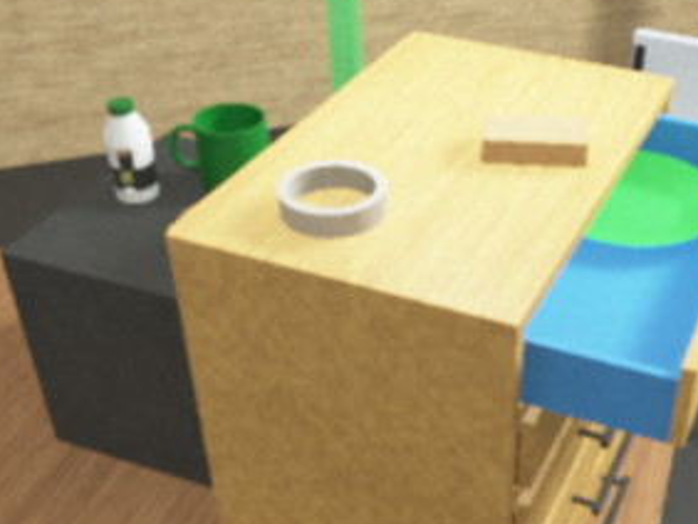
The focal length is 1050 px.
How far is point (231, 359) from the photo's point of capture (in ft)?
3.091

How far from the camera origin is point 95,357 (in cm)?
129.9

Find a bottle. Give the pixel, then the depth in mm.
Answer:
[129, 152], 1318 mm

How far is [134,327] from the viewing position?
123.6 cm

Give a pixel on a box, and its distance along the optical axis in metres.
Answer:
(535, 142), 0.957 metres

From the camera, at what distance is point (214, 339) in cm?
93.9

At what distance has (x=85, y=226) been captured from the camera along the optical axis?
1314 mm

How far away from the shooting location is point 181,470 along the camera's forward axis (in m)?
1.347

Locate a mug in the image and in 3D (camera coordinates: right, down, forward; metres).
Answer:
(224, 147), at (-0.147, -0.137, 1.311)

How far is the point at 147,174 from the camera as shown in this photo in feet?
4.407

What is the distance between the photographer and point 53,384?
4.487 feet
